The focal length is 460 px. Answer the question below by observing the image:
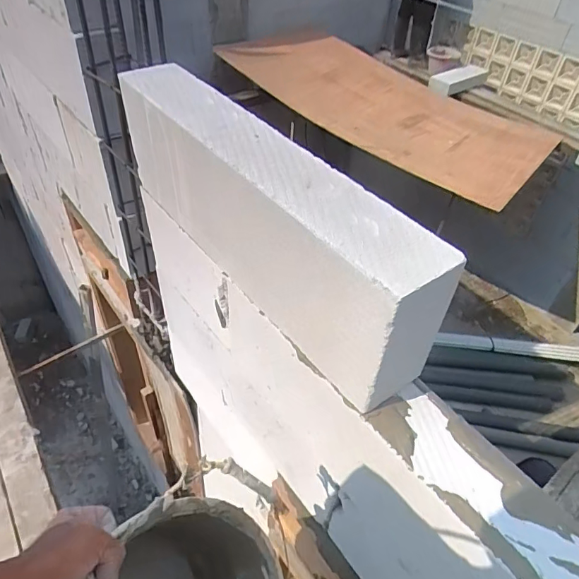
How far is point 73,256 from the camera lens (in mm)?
2100

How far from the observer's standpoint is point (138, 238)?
3.892 feet

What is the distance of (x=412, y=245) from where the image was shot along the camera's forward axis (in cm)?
46.6

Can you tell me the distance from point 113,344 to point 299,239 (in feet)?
5.998

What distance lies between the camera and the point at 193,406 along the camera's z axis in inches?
51.11

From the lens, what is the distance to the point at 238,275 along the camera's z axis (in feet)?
2.413

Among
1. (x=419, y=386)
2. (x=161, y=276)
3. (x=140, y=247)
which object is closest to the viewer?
(x=419, y=386)

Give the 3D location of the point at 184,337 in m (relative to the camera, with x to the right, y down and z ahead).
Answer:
(-0.259, 0.120, 1.150)

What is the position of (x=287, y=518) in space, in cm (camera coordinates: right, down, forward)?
(-0.4, 48.3, 97.6)

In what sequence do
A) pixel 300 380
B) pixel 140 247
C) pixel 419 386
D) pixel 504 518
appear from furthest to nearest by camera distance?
pixel 140 247, pixel 300 380, pixel 419 386, pixel 504 518

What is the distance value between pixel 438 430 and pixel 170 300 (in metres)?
0.728

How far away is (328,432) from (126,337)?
144.8cm

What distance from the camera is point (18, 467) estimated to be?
149.3cm

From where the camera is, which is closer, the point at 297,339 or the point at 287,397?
the point at 297,339

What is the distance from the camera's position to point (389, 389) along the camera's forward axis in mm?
559

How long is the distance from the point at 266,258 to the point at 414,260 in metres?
0.240

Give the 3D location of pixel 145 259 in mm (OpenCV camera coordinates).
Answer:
(-391, -81, 1259)

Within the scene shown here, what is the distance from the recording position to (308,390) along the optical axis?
825mm

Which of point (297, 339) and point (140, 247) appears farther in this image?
point (140, 247)

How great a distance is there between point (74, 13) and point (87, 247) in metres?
0.907

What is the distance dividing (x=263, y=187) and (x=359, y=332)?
0.632 feet

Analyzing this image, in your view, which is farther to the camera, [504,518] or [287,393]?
[287,393]

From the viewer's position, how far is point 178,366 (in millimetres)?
1251
